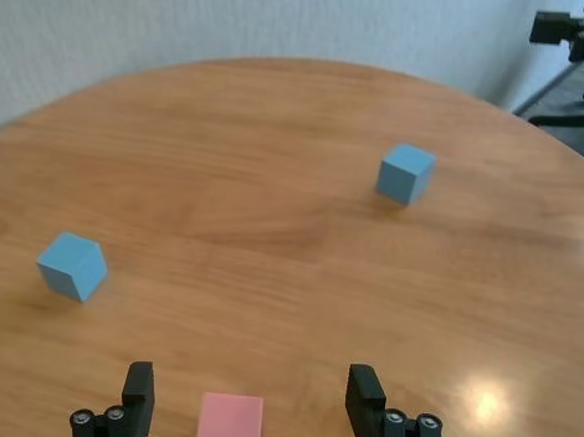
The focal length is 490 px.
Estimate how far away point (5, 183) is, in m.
0.431
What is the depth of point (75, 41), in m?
0.509
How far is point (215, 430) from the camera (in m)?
0.236
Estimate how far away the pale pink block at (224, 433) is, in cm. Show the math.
Real span ≈ 3.1 cm
Opposite edges: (196, 431), (261, 436)
Span in the image = √((261 - 196)² + (436 - 431)²) = 65 px
Depth = focal length × real span / span in the image = 490 × 3.1 / 65 = 23.4 cm
